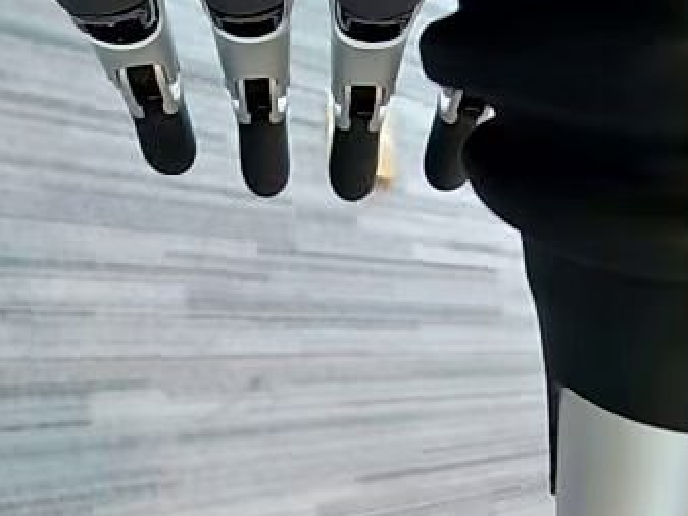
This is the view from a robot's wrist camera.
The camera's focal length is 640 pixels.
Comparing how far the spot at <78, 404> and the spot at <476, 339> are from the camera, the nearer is the spot at <78, 404>.
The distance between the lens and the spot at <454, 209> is 967 mm.
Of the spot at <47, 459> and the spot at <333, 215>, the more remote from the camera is the spot at <333, 215>.
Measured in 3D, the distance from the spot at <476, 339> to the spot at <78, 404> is 577 mm.
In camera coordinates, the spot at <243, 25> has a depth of 140 mm.
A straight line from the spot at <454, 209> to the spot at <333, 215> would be 232 mm long.
